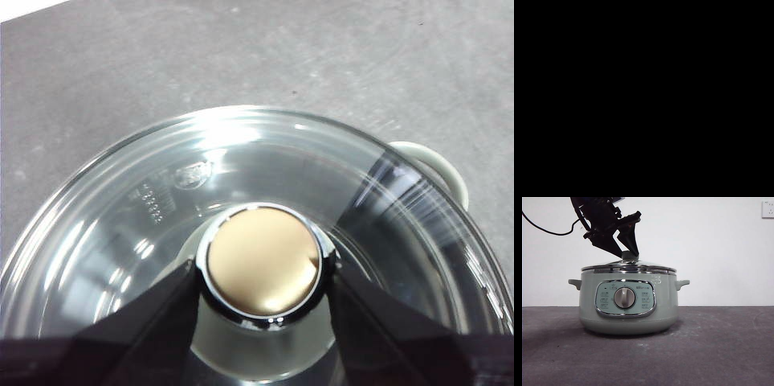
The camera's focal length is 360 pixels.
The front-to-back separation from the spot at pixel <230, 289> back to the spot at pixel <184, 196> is 0.12 m.
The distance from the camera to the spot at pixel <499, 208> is 0.37 m.
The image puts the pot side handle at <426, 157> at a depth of 0.25 m.
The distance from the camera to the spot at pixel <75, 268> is 0.19 m.
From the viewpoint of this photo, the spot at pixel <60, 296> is 0.18 m away.
